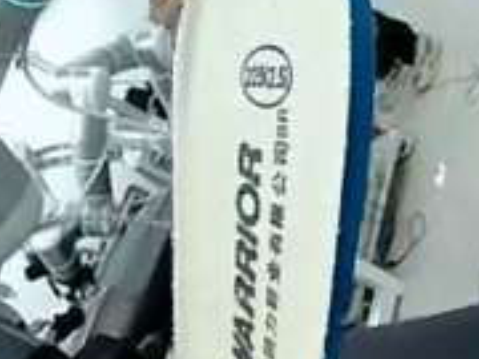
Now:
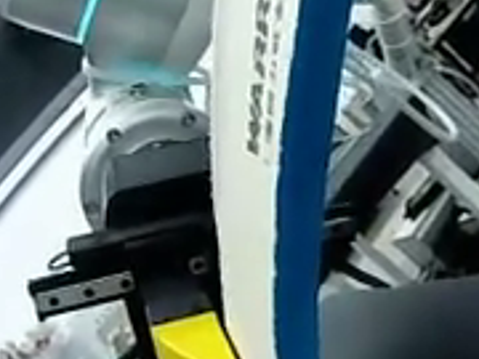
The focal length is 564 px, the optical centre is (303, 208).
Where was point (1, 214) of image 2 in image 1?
out of view
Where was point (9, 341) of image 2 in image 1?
out of view
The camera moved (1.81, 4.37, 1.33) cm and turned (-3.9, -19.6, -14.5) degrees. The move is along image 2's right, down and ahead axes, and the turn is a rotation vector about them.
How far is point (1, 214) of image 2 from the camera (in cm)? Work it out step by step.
Match in image 1: out of view, so can't triangulate
Estimated depth ≈ 407.5 cm
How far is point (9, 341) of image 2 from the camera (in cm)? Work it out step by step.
Match in image 1: out of view, so can't triangulate
Estimated depth ≈ 395.8 cm
